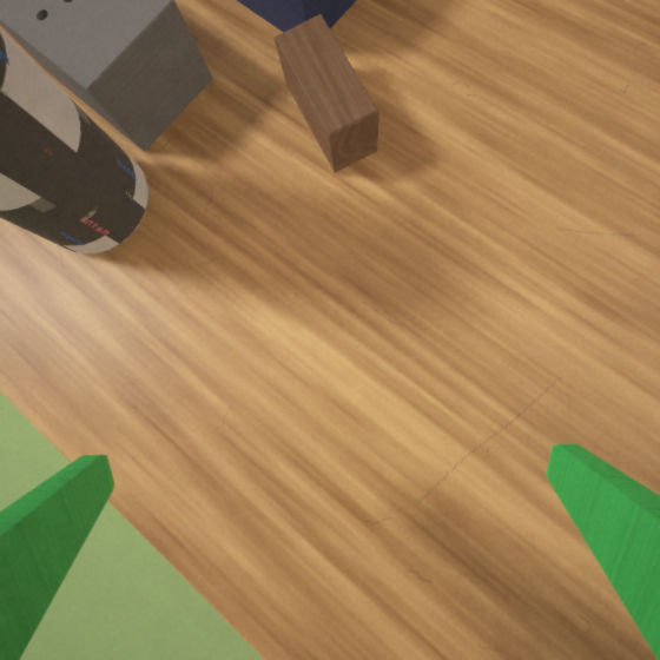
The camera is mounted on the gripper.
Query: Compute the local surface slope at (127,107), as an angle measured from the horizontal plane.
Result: around 90°
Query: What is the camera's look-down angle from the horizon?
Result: around 79°
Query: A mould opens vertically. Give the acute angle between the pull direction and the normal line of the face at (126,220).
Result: around 90°
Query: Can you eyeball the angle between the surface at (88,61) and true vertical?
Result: around 90°
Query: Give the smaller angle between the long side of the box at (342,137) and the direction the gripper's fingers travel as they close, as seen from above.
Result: around 66°
